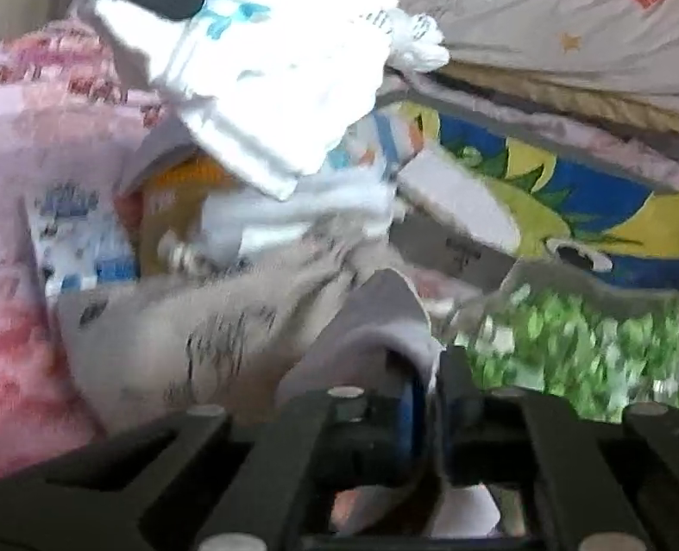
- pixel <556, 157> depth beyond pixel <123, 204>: 19.4 cm.
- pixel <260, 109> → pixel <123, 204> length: 24.5 cm.
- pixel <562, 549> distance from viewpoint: 5.8 cm.
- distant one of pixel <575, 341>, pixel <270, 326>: Pixel <575, 341>.
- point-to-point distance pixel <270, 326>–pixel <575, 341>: 14.4 cm.
